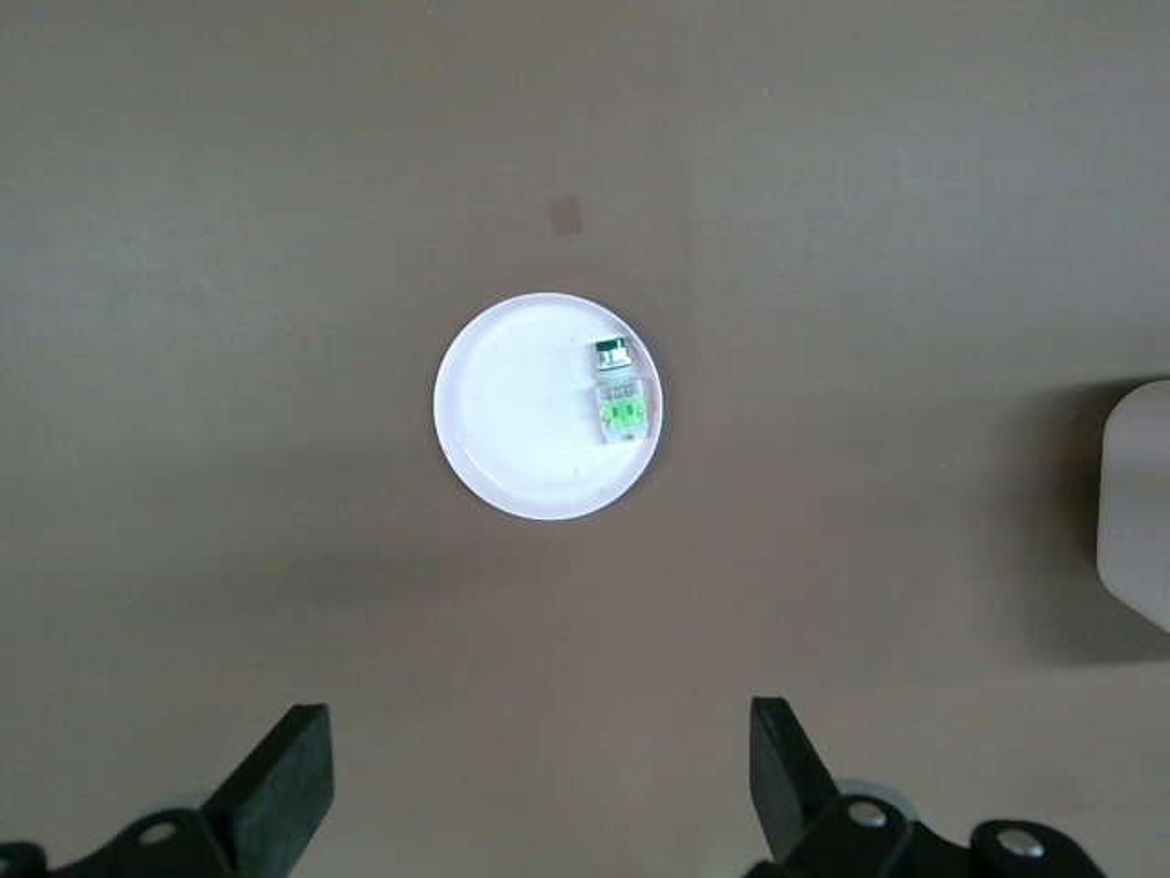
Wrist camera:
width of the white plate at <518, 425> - 18.6 cm
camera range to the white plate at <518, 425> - 59.1 cm
